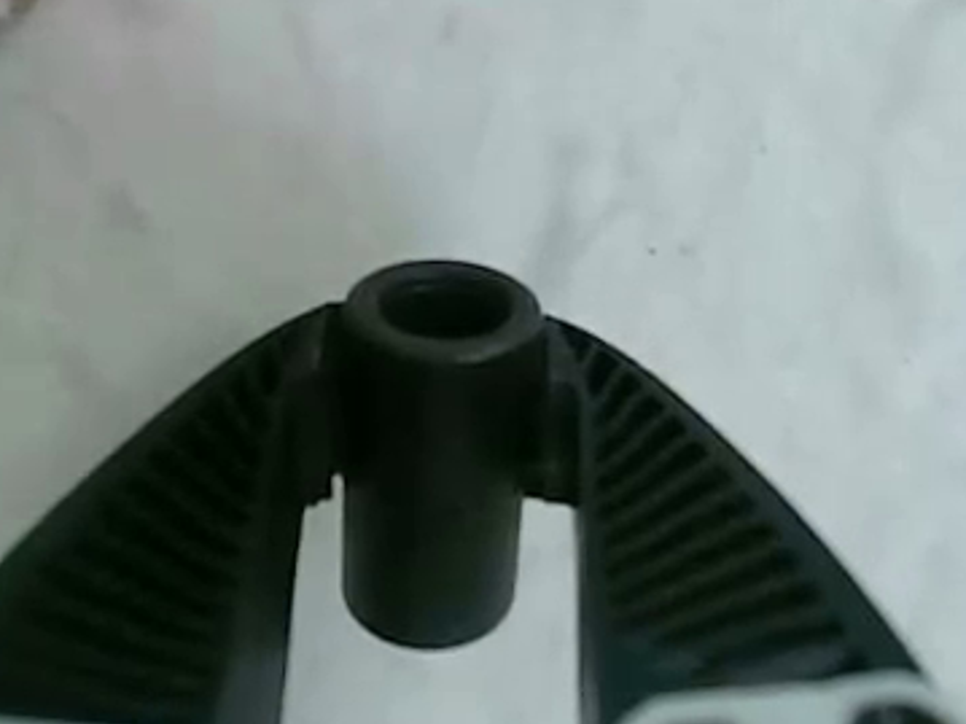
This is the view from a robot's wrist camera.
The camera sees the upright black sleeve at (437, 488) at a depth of 12.3 centimeters.
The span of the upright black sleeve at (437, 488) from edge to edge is 2.1 centimeters.
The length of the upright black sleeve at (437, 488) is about 4.2 centimeters.
